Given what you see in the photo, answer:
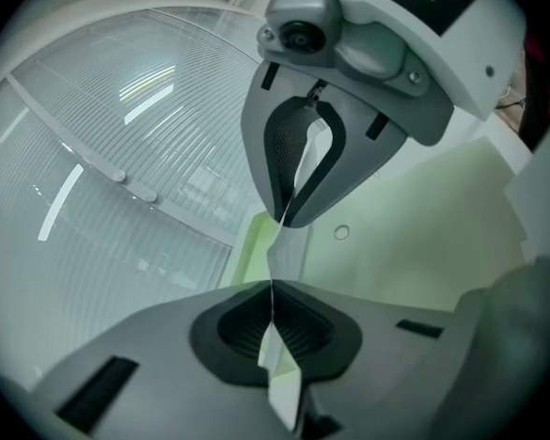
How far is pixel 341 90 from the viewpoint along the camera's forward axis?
0.061 metres

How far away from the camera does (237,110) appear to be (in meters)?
0.442

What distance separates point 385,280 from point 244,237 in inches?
9.79

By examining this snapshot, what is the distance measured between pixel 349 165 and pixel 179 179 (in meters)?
0.368

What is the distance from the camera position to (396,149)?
0.213 ft

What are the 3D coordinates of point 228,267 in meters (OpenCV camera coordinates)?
(-0.096, 0.101, 0.284)

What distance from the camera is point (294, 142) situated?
0.362 ft

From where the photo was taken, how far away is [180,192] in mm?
303

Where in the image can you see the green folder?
(410, 246)

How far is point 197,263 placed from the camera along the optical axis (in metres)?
0.296

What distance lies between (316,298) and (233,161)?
431 mm

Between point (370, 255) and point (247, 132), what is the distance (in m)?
0.197

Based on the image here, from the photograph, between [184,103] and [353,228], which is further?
[184,103]

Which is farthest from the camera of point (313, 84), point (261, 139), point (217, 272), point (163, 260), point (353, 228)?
point (217, 272)

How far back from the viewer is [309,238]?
0.234 metres

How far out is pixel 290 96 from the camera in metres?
0.073

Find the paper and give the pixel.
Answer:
(290, 246)

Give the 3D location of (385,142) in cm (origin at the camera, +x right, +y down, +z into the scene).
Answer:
(6.7, -4.6, 6.6)

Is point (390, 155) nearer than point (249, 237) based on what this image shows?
Yes
